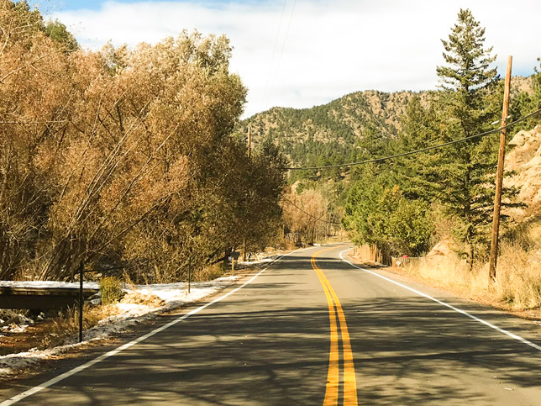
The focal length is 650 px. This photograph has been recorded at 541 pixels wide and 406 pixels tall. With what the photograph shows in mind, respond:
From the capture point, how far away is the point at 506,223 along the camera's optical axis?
32806 millimetres

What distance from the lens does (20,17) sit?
58.1ft

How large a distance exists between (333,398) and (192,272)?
79.7ft

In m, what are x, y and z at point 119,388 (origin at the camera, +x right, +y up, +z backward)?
(-1.67, -2.09, -7.50)

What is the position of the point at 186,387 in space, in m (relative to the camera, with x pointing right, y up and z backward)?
(-0.94, -2.09, -7.49)

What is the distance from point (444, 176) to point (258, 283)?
14766 mm

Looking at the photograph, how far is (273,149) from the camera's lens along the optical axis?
46.7m

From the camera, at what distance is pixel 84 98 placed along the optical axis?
2242 centimetres

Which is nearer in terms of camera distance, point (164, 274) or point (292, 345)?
point (292, 345)

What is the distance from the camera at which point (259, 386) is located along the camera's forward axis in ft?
24.4

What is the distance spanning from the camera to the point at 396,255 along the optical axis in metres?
50.0

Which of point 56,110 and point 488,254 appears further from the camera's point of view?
point 488,254

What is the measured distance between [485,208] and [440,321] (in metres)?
21.4

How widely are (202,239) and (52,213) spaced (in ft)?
35.9

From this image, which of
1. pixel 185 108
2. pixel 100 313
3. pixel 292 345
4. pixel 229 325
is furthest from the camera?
pixel 185 108

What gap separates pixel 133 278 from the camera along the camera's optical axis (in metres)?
30.4

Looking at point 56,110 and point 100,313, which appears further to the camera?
point 56,110

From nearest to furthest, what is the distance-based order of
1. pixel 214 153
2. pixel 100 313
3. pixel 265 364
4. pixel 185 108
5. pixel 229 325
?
pixel 265 364 < pixel 229 325 < pixel 100 313 < pixel 185 108 < pixel 214 153

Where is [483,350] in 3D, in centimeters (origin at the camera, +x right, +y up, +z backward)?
(333, -230, -984)

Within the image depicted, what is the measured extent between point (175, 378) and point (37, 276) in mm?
13619

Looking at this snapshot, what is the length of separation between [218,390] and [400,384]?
2091mm

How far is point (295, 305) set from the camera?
17.4 metres

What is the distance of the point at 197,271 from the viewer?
3113cm
